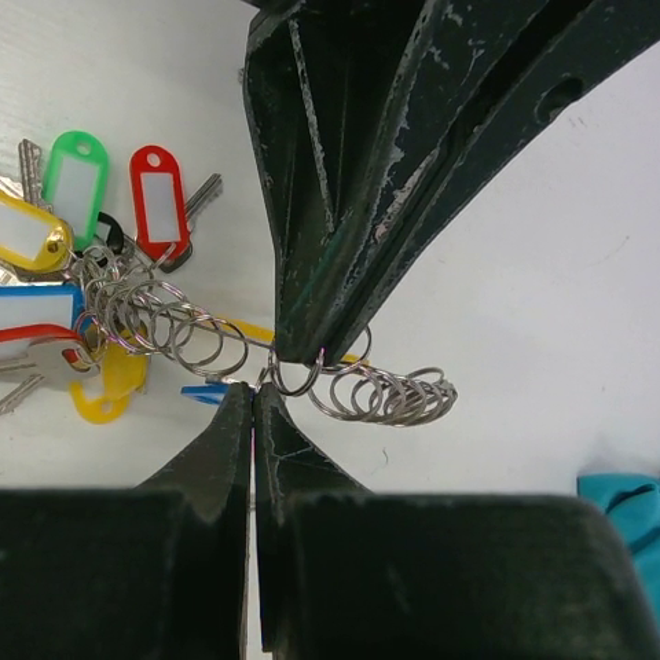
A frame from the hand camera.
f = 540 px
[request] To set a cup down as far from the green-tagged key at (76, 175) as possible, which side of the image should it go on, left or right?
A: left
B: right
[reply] B: right
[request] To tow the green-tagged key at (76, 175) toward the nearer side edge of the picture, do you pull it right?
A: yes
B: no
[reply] B: no
